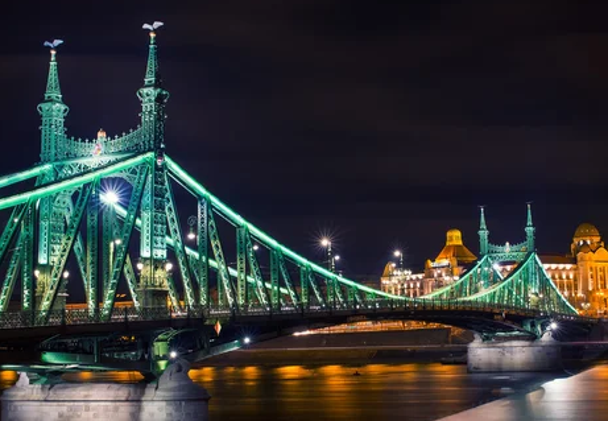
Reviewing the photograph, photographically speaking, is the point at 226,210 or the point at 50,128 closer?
the point at 50,128

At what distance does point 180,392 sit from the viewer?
118 ft

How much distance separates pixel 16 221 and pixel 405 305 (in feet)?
142

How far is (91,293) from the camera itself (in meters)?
42.9

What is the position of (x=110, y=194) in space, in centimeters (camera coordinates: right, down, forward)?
(-841, -69, 4653)

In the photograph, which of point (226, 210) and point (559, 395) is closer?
point (226, 210)

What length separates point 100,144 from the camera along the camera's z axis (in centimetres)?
4752

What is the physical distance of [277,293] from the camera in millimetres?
58223

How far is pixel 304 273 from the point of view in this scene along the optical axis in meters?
65.5

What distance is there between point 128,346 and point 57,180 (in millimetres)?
7242

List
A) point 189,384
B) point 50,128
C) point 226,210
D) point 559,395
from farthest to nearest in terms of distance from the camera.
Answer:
point 559,395 → point 226,210 → point 50,128 → point 189,384

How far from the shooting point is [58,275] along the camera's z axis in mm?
39117

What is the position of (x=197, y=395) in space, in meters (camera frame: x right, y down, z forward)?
(-3.58, 6.19, 35.99)

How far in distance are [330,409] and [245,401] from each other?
32.4 feet

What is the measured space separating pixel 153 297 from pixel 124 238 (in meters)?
4.53

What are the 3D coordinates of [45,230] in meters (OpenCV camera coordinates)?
(-10.43, 0.80, 43.30)

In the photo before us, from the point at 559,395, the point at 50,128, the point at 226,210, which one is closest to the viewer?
the point at 50,128

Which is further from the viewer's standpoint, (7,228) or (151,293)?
(151,293)

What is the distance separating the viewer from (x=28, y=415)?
1514 inches

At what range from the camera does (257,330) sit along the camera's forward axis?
54.4m

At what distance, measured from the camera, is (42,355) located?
117 feet

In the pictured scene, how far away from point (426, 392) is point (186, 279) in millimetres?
32992

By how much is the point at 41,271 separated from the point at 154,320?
527 centimetres
